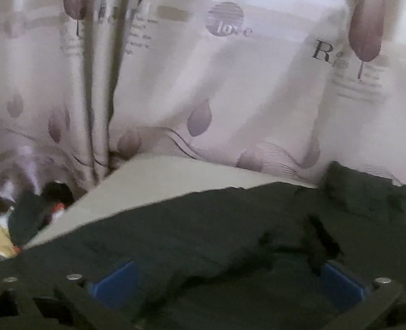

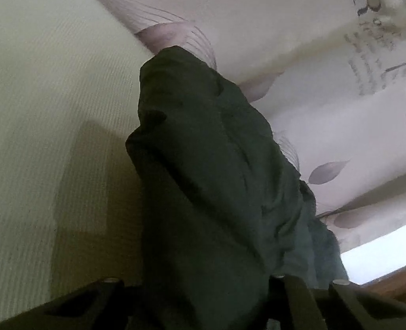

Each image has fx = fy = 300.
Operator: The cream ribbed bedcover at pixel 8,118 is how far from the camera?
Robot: Approx. 15.2 cm
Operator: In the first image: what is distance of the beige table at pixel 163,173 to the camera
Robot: Approx. 60.2 cm
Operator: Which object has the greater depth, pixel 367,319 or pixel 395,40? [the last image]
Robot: Pixel 395,40
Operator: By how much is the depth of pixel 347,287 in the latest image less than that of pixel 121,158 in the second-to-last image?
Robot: 59.7 cm
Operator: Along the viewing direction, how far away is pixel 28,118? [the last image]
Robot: Approx. 16.6 cm
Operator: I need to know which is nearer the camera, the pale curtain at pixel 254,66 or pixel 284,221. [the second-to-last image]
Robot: Pixel 284,221
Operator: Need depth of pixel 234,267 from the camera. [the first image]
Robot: Approx. 30.5 cm
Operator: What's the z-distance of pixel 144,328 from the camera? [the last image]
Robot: Approx. 6.5 cm
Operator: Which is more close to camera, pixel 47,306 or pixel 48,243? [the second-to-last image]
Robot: Pixel 47,306
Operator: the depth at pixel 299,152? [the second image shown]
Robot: Approx. 52.3 cm
